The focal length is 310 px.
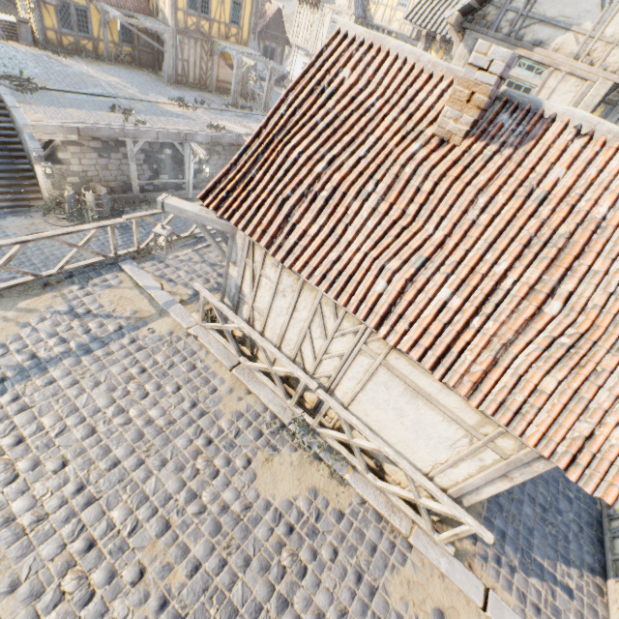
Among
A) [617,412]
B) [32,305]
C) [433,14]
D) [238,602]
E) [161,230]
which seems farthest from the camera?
[433,14]

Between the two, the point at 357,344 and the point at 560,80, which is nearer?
the point at 357,344

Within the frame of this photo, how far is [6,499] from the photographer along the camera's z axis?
430cm

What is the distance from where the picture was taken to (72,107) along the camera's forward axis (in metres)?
14.0

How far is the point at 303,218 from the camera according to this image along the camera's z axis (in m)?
5.25

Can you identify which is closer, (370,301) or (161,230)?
(370,301)

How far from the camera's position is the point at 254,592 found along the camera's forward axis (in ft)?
14.4

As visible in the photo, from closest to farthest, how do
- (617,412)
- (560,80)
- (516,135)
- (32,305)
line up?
(617,412)
(516,135)
(32,305)
(560,80)

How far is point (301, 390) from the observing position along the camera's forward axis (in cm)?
598

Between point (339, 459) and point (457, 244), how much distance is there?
4402 mm

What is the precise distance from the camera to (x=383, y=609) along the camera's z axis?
15.3ft

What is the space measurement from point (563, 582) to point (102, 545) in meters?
7.88

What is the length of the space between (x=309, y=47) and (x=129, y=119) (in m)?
19.4

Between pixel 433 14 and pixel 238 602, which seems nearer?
pixel 238 602

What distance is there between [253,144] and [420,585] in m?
8.09

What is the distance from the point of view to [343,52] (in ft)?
18.8

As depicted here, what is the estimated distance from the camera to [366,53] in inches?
221

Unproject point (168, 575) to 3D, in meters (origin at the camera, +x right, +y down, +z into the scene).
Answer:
(-1.93, 3.65, 4.24)

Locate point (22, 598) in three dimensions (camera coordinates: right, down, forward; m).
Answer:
(-3.46, 3.49, 3.74)

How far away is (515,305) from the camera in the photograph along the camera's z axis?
13.8 ft

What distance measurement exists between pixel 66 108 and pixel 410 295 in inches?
693

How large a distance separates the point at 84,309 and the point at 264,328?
13.3ft

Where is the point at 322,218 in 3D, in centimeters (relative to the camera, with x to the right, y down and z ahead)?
(22, -152, 513)
